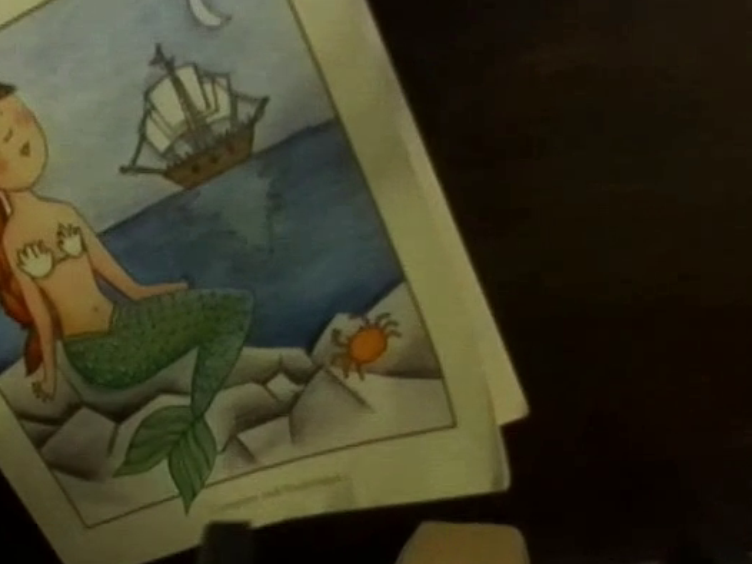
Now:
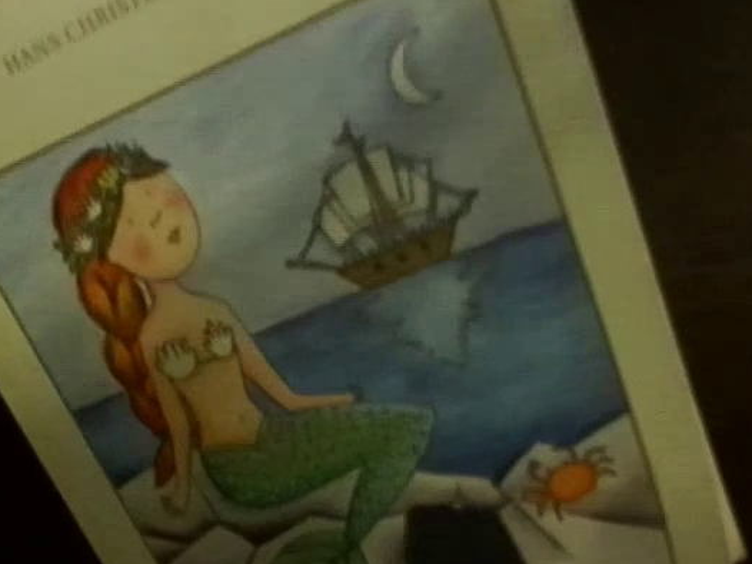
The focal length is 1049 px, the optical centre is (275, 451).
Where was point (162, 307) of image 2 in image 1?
[19, 213]
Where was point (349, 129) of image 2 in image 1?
[161, 51]
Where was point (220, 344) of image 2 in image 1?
[71, 244]
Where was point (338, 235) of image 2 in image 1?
[160, 143]
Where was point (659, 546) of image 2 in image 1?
[439, 393]
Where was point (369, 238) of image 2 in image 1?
[185, 143]
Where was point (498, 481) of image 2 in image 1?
[310, 350]
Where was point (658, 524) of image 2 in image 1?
[437, 375]
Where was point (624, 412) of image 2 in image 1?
[401, 281]
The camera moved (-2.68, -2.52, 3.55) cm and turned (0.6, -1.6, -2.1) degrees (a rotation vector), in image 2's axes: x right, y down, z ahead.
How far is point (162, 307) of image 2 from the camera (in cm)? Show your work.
In image 1: (19, 213)
Lens distortion: small
Without the rotation = (19, 213) rotated by (-0.6, 1.6, 2.1) degrees = (59, 217)
Shift in x = 59 - 162 = -103 px
Pixels from centre = 59 - 275 = -216 px
Depth = (focal length * move right - pixels from centre * move ahead) / shift = (1049 * (-2.68) - (-216) * 3.55) / (-103) = (-2811.32 - (-766.8)) / (-103) = -2044.52 / (-103) = 19.8 cm
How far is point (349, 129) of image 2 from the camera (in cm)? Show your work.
In image 1: (161, 51)
Lens distortion: small
Without the rotation = (161, 51) rotated by (-0.6, 1.6, 2.1) degrees = (205, 61)
Shift in x = 205 - 349 = -144 px
Pixels from centre = 205 - 275 = -70 px
Depth = (focal length * move right - pixels from centre * move ahead) / shift = (1049 * (-2.68) - (-70) * 3.55) / (-144) = (-2811.32 - (-248.5)) / (-144) = -2562.82 / (-144) = 17.8 cm
